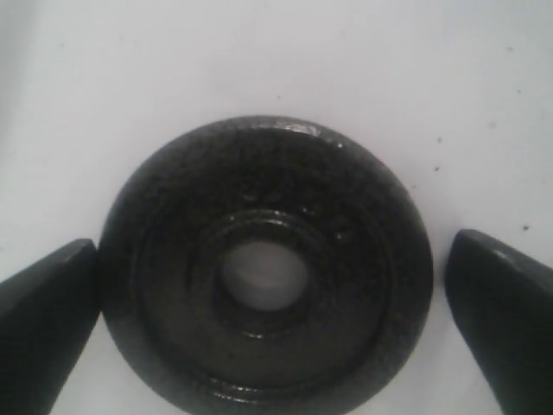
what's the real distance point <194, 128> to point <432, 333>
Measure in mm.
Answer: Estimated: 100 millimetres.
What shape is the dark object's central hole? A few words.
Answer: Round
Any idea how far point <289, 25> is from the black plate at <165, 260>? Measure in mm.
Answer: Looks like 77 millimetres.
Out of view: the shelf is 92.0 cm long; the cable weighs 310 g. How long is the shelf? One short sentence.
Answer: The shelf is 92.0 cm long.
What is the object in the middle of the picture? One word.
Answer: Disc
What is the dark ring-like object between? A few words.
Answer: The two gripper fingers
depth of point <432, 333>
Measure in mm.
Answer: About 139 millimetres from the camera.
